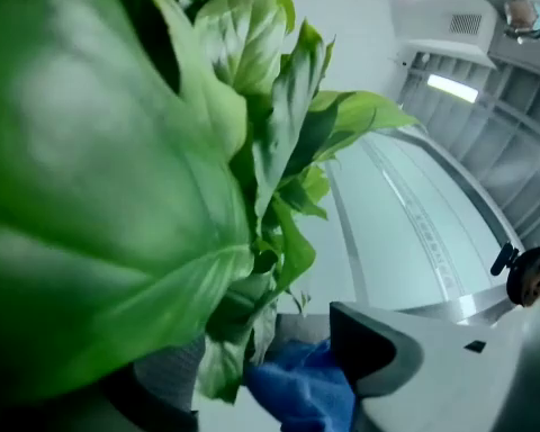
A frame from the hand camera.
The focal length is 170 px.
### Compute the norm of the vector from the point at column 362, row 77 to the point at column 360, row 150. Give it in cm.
302.3 centimetres

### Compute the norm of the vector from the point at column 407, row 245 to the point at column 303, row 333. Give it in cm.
69.9 centimetres

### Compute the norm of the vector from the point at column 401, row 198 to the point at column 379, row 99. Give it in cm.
112.2 centimetres

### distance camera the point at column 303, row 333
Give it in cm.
33.8 centimetres

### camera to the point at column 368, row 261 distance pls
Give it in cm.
61.0 centimetres

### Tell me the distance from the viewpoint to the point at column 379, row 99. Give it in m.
0.107 metres

